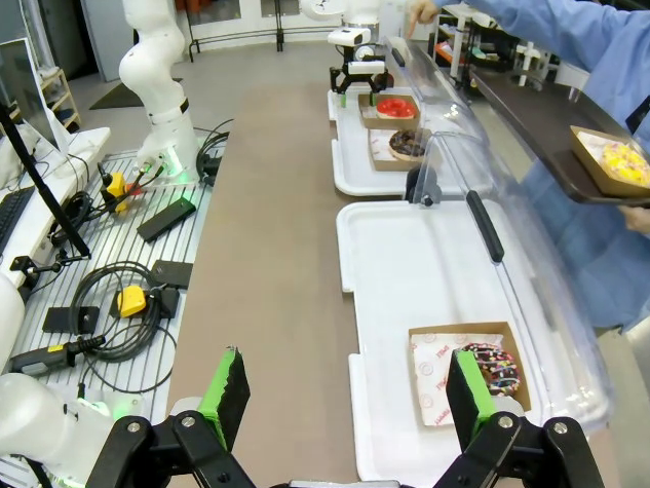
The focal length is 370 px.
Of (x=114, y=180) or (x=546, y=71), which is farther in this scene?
(x=546, y=71)

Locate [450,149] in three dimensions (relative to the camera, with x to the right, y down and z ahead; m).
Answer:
(0.169, -0.128, 0.474)

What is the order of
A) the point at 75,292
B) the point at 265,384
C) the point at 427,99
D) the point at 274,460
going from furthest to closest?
the point at 75,292
the point at 427,99
the point at 265,384
the point at 274,460

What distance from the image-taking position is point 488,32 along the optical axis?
8.274 ft

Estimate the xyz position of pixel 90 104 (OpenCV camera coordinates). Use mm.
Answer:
(-2443, -1473, 3160)

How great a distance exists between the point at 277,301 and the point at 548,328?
0.365 metres

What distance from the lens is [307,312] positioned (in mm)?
517

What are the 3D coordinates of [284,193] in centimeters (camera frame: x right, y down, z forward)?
(-7.5, -9.5, 69.4)

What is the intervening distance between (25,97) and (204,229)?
684 mm

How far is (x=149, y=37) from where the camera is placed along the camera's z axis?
70.0cm

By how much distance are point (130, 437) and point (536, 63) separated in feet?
12.561

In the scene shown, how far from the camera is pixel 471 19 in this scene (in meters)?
2.478

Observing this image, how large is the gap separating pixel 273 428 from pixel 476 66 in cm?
319.4

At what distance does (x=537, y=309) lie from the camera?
29.8 centimetres

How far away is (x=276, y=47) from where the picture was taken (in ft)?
11.822

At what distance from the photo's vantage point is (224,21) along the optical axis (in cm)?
356.8

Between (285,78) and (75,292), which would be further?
(285,78)

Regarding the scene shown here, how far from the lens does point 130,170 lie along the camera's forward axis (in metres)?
1.008

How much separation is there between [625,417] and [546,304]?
1.171ft

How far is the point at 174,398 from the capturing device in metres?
0.431

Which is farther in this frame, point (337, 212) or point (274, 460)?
point (337, 212)

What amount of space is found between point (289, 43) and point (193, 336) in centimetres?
406.3

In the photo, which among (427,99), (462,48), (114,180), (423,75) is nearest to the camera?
(427,99)
